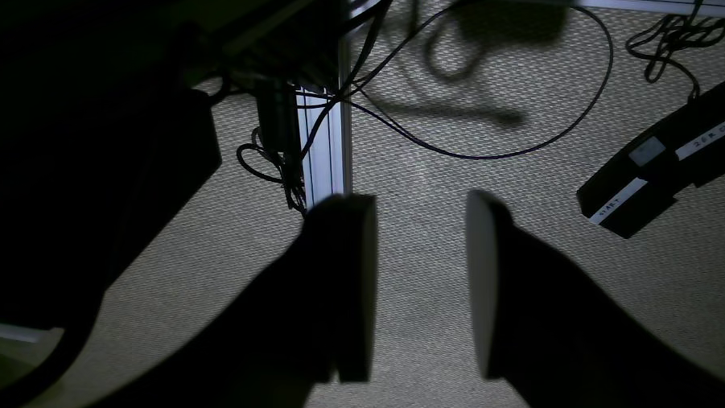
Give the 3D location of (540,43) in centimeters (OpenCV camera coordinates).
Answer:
(22.5, -20.4, 54.8)

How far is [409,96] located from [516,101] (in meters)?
0.147

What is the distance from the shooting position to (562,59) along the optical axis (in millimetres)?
552

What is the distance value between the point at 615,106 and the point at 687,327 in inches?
17.95

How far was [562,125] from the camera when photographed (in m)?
0.598

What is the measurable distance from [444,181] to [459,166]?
0.033 metres

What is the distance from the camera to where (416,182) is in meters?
0.667

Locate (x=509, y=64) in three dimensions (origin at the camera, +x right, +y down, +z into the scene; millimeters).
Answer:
(193, -182, 569)

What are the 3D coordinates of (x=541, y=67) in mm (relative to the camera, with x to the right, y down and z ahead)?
(233, -178, 562)

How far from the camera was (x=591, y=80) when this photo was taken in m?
0.559

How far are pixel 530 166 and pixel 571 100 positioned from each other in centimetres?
10.3

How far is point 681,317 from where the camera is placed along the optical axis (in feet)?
2.313

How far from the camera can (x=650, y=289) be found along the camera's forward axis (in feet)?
2.252

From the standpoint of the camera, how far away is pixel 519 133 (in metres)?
0.616

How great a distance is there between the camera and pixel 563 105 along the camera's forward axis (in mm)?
583

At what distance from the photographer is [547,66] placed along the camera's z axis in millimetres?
561
